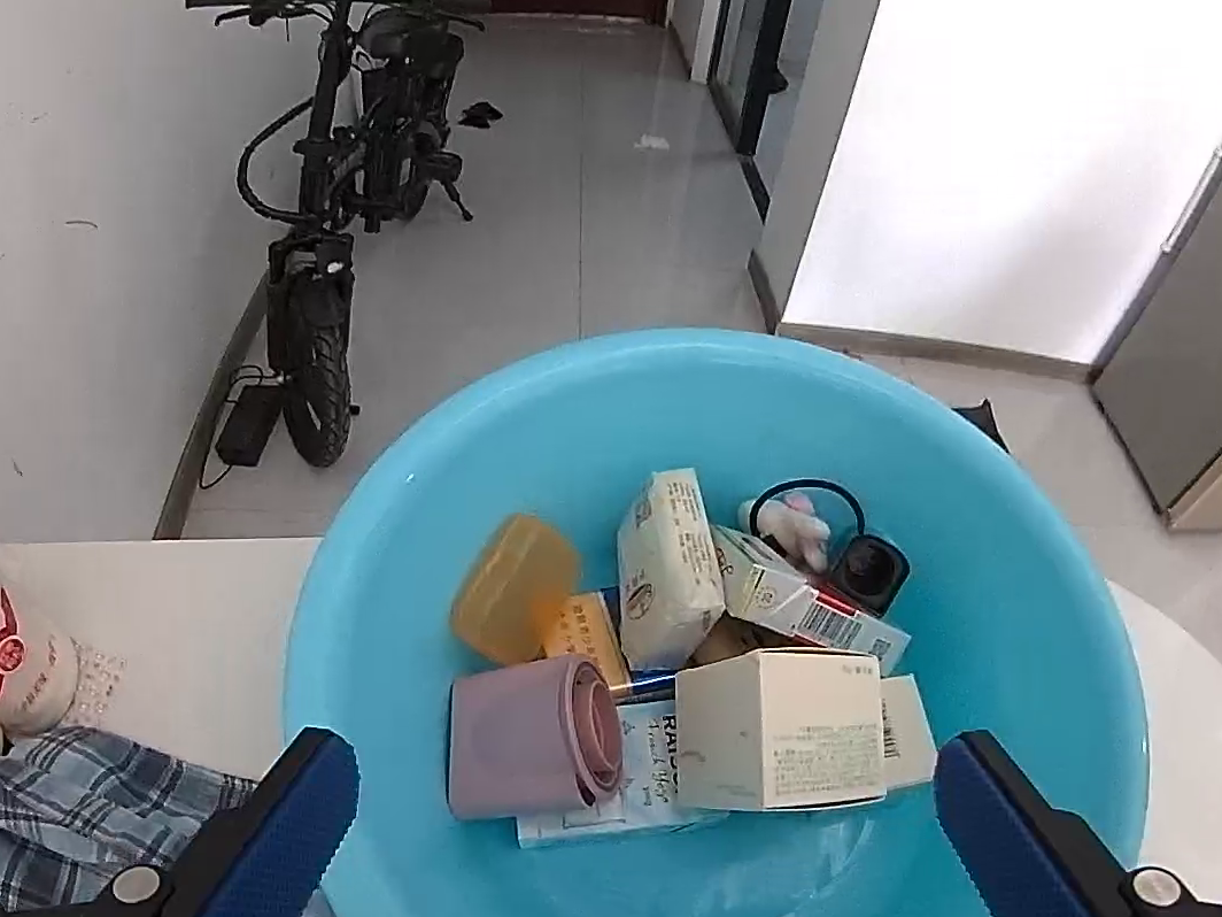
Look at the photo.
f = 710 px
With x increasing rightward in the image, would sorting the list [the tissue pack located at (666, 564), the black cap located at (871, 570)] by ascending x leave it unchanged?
Yes.
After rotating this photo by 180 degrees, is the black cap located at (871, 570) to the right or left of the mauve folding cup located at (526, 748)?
Left.
